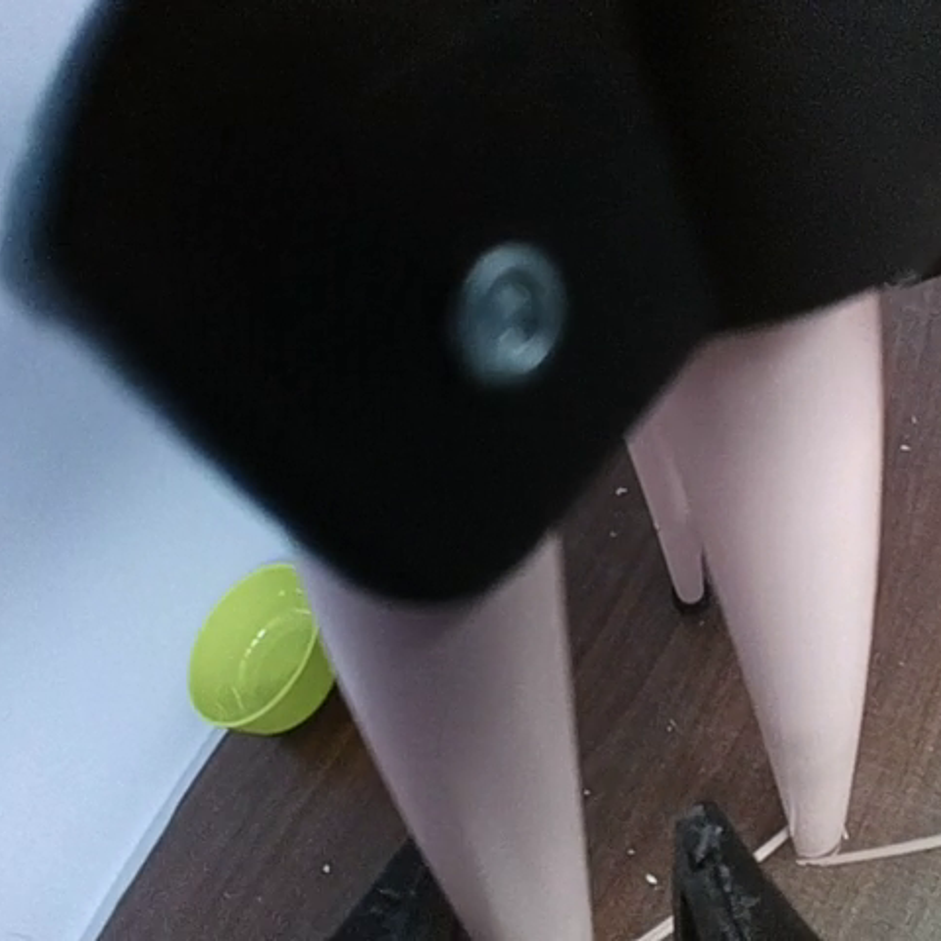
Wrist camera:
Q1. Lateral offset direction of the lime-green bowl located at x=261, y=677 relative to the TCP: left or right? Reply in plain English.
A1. In the photo, the lime-green bowl is found to the left of the gripper.

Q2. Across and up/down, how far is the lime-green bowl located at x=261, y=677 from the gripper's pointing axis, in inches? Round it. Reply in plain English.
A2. Aligning the claw with the lime-green bowl located at x=261, y=677 in the tool frame takes 8 inches to the left and 7 inches down.

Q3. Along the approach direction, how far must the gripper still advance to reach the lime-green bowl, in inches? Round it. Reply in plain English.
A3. Moving straight along its axis, the tool tip reaches the level of the lime-green bowl after 9 inches.

